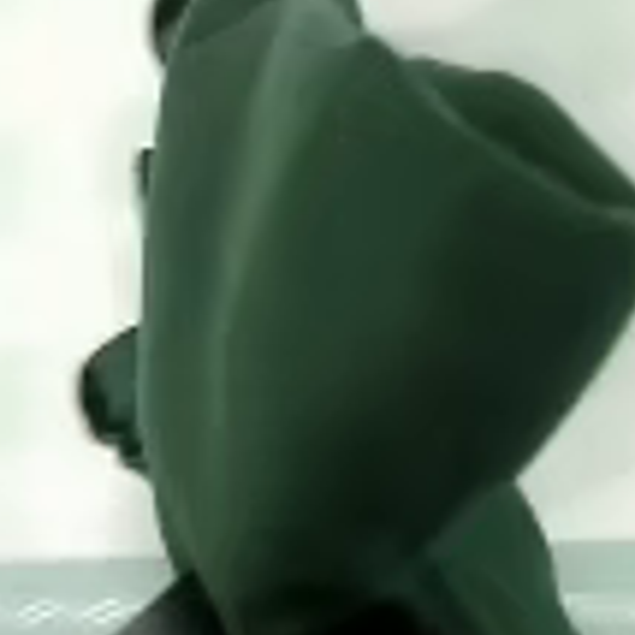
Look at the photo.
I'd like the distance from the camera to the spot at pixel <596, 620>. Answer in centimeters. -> approximately 36.4 cm
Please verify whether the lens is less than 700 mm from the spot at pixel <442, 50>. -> yes
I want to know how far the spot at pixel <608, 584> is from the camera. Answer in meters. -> approximately 0.362 m
